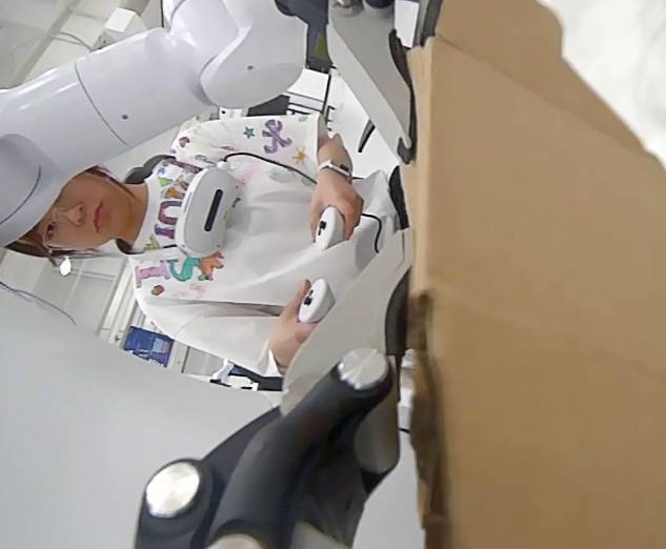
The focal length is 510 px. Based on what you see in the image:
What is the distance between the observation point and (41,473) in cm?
39.2

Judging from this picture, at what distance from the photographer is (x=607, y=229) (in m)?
0.083

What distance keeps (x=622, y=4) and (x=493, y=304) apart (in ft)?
1.079

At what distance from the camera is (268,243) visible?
915 millimetres

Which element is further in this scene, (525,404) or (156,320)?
(156,320)

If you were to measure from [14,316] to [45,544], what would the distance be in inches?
6.31

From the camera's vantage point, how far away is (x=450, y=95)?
9.5 centimetres

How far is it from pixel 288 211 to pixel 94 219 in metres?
0.295

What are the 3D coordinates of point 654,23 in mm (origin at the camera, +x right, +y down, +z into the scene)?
(186, -149, 248)

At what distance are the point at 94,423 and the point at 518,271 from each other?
42.1 centimetres

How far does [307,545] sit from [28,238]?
2.920ft

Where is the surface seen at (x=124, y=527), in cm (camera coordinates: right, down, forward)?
(-15.1, 18.3, 41.8)

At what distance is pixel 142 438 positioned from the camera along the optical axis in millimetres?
440

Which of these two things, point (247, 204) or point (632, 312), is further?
point (247, 204)

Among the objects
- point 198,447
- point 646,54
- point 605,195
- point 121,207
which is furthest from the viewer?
point 121,207

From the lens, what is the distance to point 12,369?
1.313 feet

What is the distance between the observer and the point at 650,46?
0.823ft

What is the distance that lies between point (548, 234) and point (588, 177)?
26 millimetres

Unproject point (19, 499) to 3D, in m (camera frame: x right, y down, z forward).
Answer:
(-0.203, 0.146, 0.382)

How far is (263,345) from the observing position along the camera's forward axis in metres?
0.986

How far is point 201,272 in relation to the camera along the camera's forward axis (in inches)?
36.43

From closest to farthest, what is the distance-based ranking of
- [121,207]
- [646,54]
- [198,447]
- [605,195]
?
1. [605,195]
2. [646,54]
3. [198,447]
4. [121,207]
